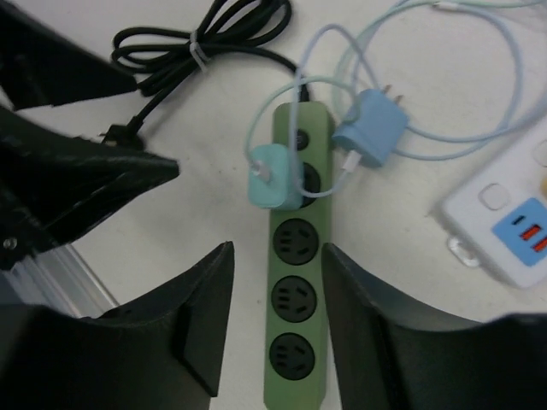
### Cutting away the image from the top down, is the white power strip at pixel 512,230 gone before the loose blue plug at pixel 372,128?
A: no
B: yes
A

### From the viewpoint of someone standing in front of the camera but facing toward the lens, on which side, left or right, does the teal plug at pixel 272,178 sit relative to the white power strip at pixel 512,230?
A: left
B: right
B

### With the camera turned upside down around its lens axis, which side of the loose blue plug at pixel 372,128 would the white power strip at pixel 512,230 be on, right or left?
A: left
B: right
A

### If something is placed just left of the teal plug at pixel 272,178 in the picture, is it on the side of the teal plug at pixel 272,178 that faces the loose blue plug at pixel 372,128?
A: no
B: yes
A

